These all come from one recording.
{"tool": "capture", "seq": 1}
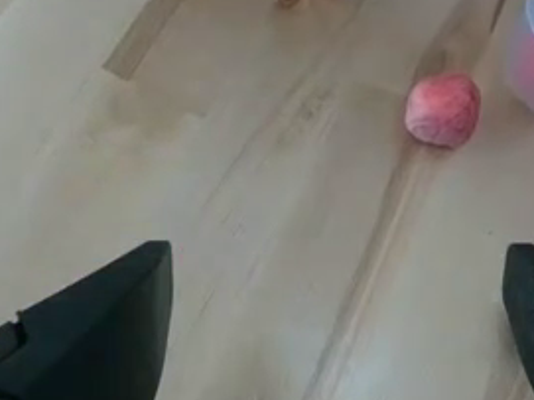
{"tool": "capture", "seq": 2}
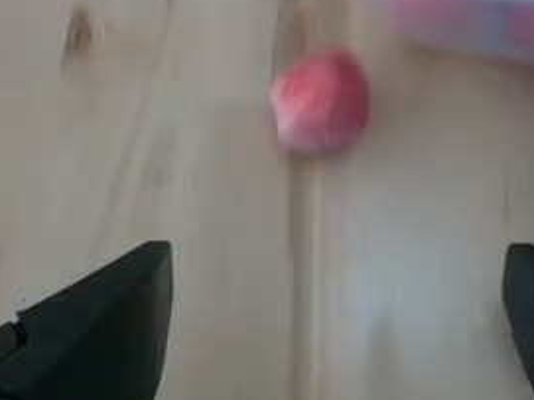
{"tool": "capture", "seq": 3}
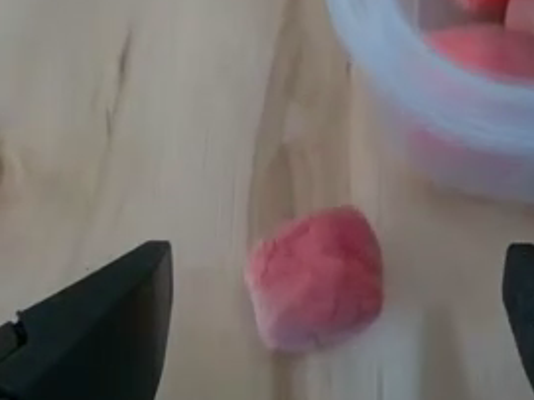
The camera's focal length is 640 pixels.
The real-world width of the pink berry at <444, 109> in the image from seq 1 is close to 28 millimetres.
